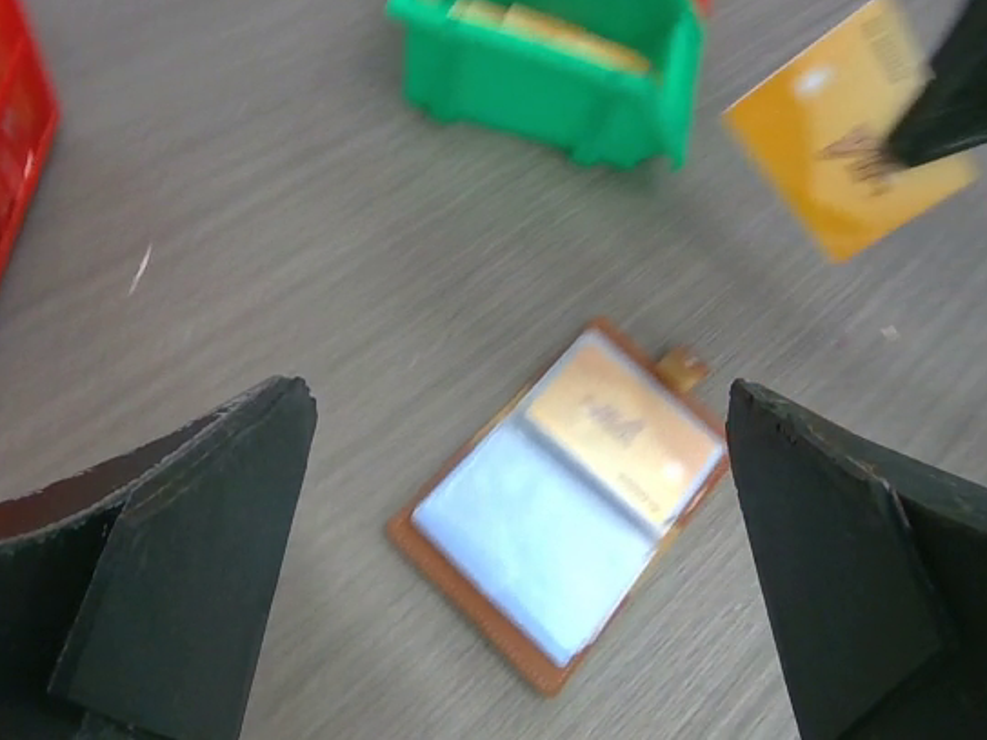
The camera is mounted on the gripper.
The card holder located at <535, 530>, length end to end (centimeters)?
17.1 cm
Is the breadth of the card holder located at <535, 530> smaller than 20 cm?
yes
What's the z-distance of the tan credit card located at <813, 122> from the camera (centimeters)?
22.1 cm
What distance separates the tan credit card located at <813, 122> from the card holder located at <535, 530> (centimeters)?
21.1 cm
